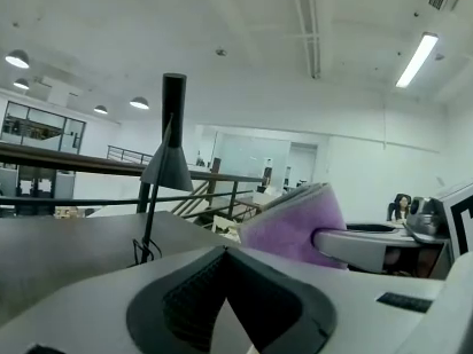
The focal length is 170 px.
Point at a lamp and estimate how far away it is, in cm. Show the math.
Pixel: (167, 170)
Opposite edges: (147, 167), (188, 172)
Size in the image = sqrt((188 - 147)^2 + (172 - 167)^2) = 41 px
Actual size ≈ 10.0 cm
Distance from the camera = focal length * actual size / size in the image = 170 * 10.0 / 41 = 41.5 cm
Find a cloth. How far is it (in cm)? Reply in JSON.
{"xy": [281, 231], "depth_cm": 18.1}
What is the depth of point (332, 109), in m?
3.043
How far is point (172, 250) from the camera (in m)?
0.621
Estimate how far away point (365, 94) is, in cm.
278.8
